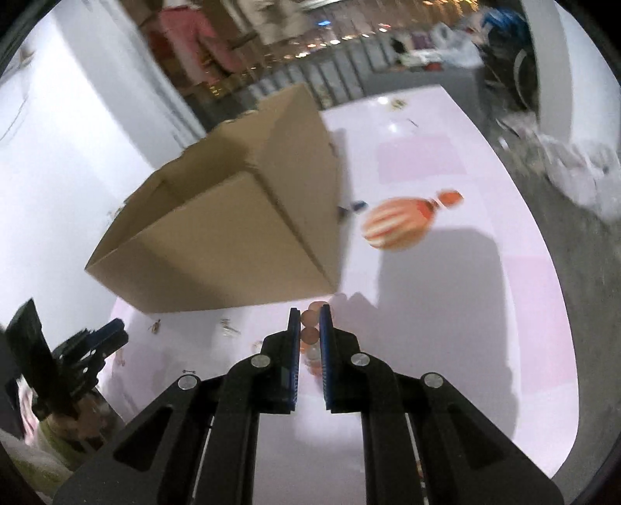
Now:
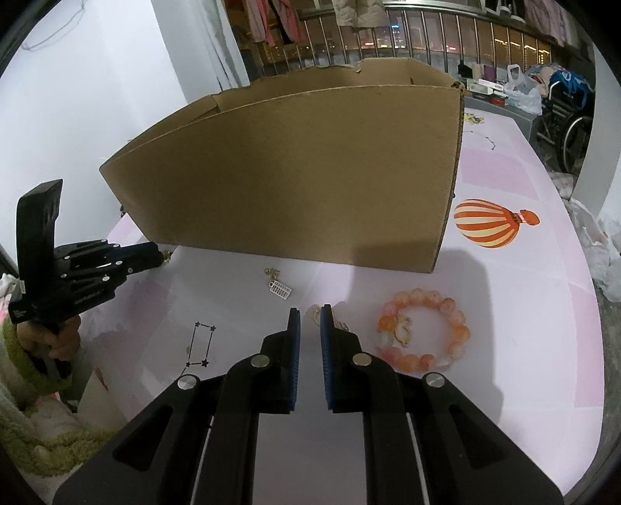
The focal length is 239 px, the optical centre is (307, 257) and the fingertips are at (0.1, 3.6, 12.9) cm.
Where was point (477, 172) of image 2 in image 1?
[396, 166]
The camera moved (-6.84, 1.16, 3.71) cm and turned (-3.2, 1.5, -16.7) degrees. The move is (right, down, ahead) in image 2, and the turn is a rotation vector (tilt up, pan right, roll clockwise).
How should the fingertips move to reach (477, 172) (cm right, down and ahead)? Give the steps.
In image 1: (396, 166)
Lens distortion: too large to triangulate
Depth ≈ 20.0 cm
Right of the camera ≈ 18.7 cm
Down from the camera ≈ -9.3 cm
Offset = (right, down, depth) - fingertips = (18.7, -9.3, 20.0) - (0.1, 3.6, 12.9) = (18.6, -12.9, 7.1) cm
Between the fingers? no
